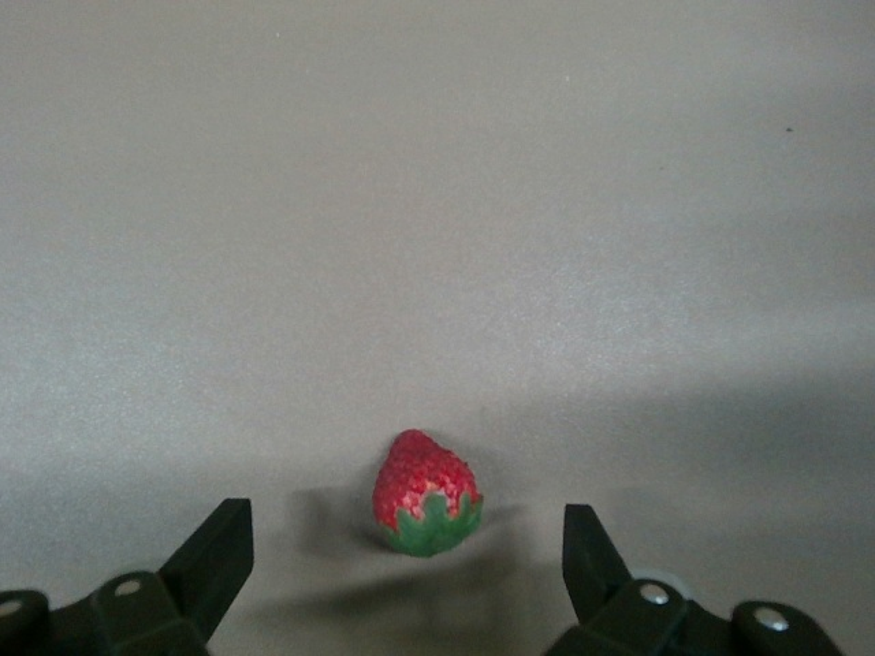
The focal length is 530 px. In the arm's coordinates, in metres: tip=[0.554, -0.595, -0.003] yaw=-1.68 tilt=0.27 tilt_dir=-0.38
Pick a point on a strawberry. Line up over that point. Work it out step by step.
Strawberry: at (427, 498)
Spot straight below the gripper: (408, 534)
Offset right in the image ≈ 0.006 m
Offset up in the image ≈ 0.014 m
Image right, in the arm's axes = (cos(yaw), sin(yaw)) = (cos(-1.68), sin(-1.68)) = (-0.109, -0.994)
Image up, in the arm's axes = (-sin(yaw), cos(yaw)) = (0.994, -0.109)
Move = offset right · image right + offset up · image up = 0.006 · (-0.109, -0.994) + 0.014 · (0.994, -0.109) = (0.013, -0.007) m
Goal = tip + move = (0.554, -0.595) + (0.013, -0.007) = (0.567, -0.602) m
Length of the move = √(0.013² + (-0.007)²) = 0.015 m
Lined up before moving (within 0.02 m)? 0.015 < 0.02, so yes
